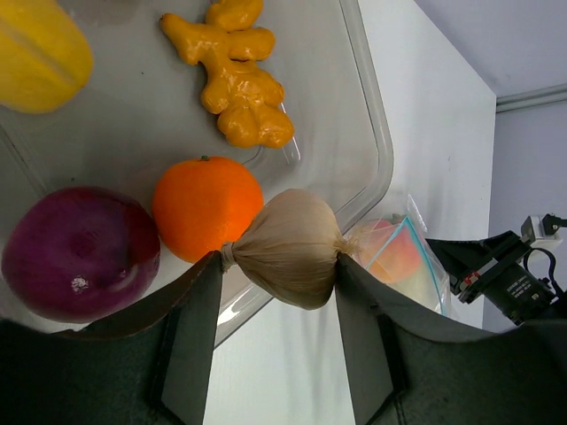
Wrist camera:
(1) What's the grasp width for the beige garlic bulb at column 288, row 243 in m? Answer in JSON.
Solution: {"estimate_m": 0.038}
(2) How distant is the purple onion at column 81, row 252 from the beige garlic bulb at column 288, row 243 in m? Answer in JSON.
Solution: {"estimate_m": 0.110}
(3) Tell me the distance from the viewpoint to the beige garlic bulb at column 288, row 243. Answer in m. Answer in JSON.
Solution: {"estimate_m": 0.130}
